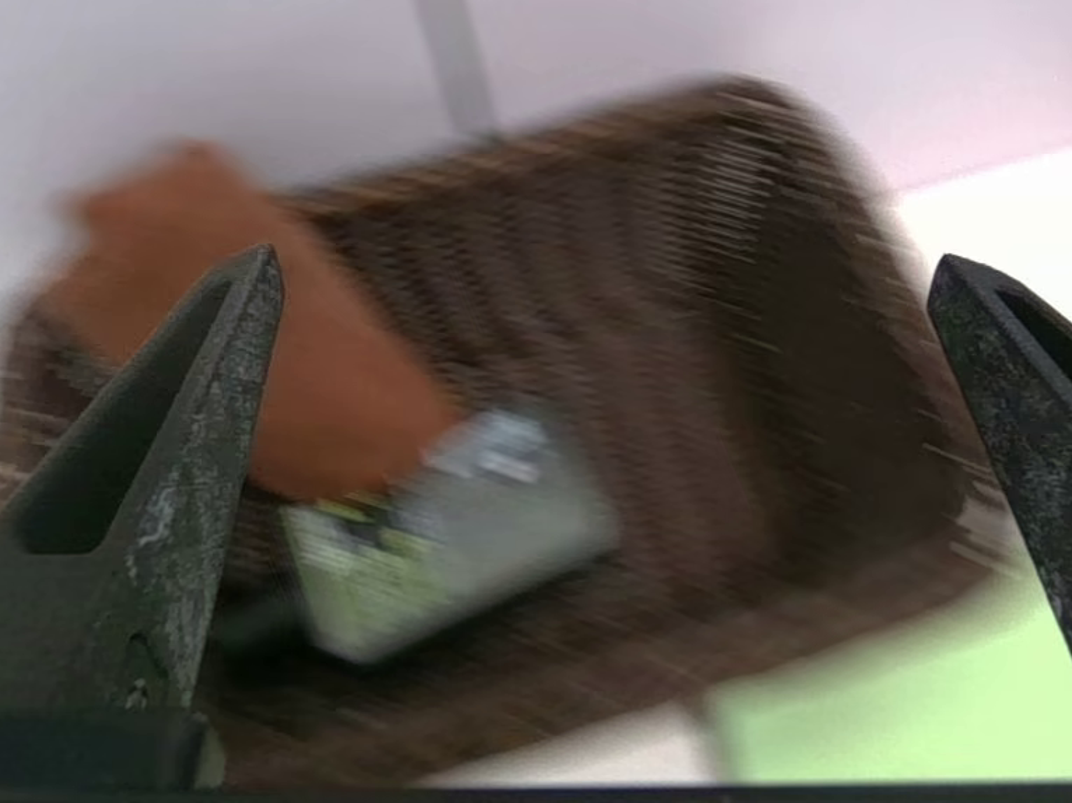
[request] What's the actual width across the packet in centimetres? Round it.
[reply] Approx. 5 cm
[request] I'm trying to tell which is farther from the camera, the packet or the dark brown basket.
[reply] The dark brown basket
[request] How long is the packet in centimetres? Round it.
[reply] Approx. 11 cm
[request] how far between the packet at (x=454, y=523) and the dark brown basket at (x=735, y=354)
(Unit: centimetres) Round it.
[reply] Approx. 13 cm
